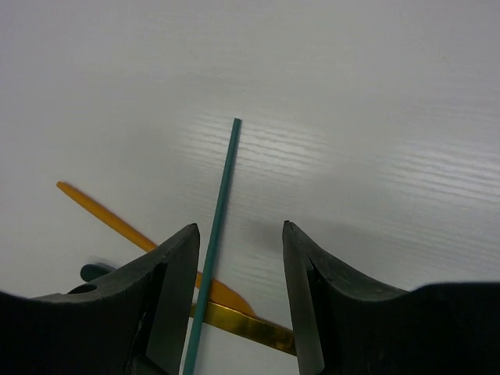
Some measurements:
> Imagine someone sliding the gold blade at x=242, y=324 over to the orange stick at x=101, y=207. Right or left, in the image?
left
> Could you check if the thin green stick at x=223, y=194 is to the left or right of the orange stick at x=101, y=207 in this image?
right
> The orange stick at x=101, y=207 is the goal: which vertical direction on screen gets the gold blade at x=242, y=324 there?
up
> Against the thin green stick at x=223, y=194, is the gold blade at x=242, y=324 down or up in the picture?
down
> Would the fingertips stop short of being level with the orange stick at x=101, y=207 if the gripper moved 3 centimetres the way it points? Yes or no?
Yes.
